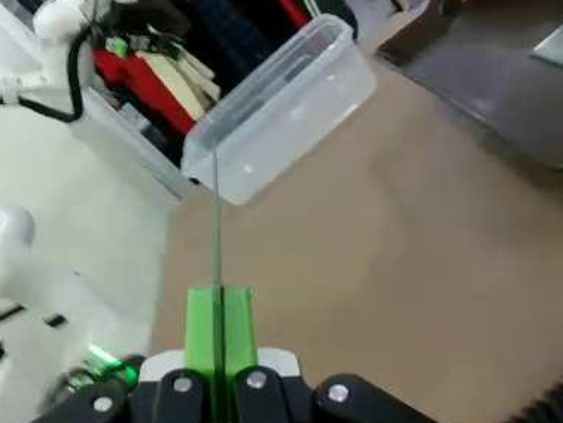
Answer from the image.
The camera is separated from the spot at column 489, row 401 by thirty-one centimetres.
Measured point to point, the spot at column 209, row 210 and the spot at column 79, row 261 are one hundred thirty-one centimetres apart.
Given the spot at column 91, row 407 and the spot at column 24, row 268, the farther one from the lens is the spot at column 24, row 268.
